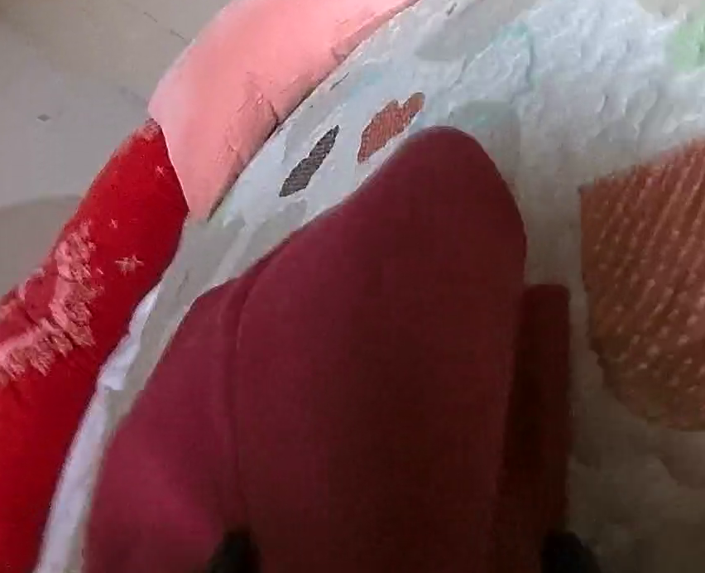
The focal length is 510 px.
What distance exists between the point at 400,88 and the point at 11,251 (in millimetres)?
1801

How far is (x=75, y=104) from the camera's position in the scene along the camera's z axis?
78.97 inches

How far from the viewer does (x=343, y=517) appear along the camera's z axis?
91 millimetres

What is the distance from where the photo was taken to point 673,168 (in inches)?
4.78

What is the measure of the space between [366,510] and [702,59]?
17.4 centimetres

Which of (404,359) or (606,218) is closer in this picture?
(404,359)

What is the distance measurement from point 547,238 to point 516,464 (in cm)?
7.7

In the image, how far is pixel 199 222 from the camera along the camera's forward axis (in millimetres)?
669

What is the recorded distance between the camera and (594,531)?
89mm

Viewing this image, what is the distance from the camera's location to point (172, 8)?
189.1cm

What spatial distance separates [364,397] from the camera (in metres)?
0.10

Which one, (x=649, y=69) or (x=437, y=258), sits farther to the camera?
(x=649, y=69)

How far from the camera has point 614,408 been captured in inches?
4.03

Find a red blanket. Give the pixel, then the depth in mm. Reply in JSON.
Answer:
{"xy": [70, 348], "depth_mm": 640}

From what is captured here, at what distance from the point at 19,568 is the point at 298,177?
0.65 m

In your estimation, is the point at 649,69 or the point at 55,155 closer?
the point at 649,69

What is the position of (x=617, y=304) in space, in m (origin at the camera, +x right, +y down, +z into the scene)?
(0.067, 0.002, 0.117)

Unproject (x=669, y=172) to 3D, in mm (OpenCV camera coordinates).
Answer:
(87, -37, 122)
